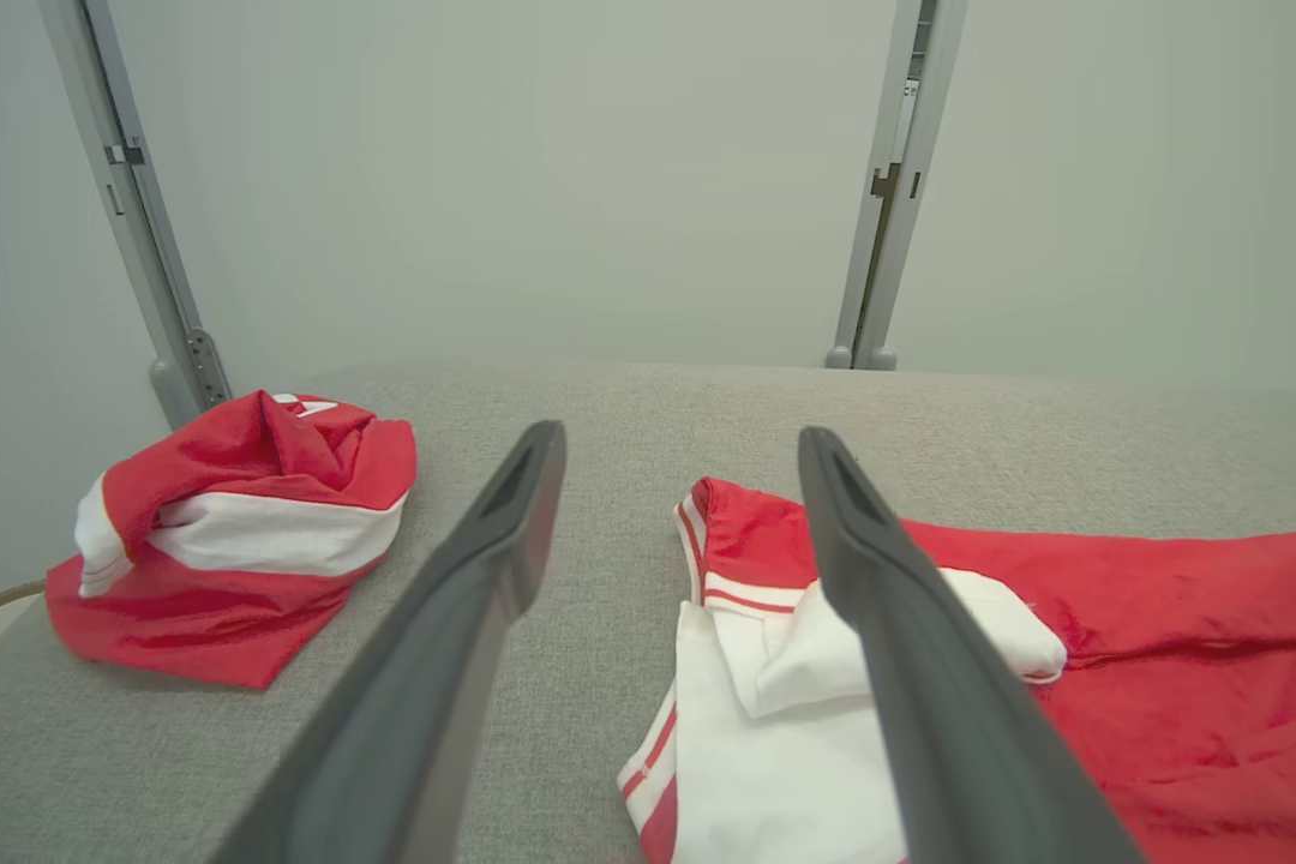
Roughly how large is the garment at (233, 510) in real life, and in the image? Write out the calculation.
Actual size: about 12.3 cm
Edges: (202, 680), (256, 393)
Size in pixels = sqrt((256 - 202)^2 + (680 - 393)^2) = 292 px
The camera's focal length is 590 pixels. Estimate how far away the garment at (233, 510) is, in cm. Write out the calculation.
Distance from the camera = focal length * actual size / size in pixels = 590 * 12.3 / 292 = 24.9 cm
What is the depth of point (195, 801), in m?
0.203
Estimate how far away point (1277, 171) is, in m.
0.777
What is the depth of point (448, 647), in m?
0.066
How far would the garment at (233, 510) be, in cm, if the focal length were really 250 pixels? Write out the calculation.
Distance from the camera = focal length * actual size / size in pixels = 250 * 12.3 / 292 = 10.5 cm
